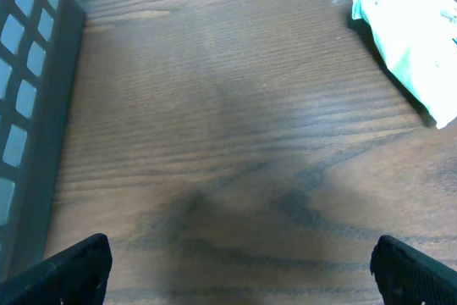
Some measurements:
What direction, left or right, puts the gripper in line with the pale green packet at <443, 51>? right
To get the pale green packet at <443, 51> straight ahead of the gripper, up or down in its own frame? up
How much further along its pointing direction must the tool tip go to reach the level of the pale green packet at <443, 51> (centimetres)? 12.3
